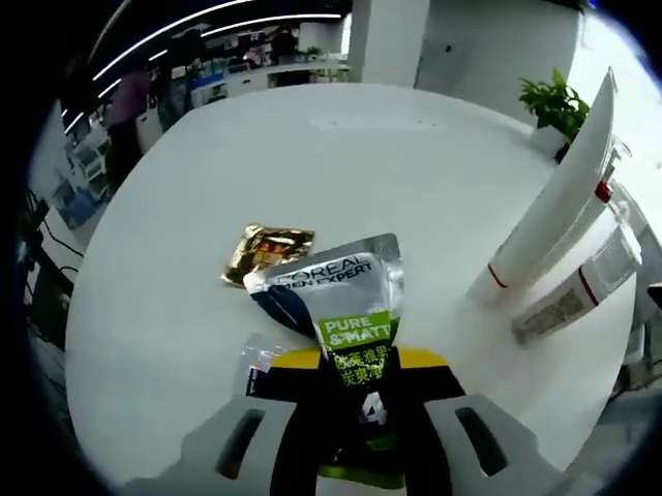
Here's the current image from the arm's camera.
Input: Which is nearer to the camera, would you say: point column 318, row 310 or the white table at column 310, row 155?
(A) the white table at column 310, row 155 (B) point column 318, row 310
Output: B
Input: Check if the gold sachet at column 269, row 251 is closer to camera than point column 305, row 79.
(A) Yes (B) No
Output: A
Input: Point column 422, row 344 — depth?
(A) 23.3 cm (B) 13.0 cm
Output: B
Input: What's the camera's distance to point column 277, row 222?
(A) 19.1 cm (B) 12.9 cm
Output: A
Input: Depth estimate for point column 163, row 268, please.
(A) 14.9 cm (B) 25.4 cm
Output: A
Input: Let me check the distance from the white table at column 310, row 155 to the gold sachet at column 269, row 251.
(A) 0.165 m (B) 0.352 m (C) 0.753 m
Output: A
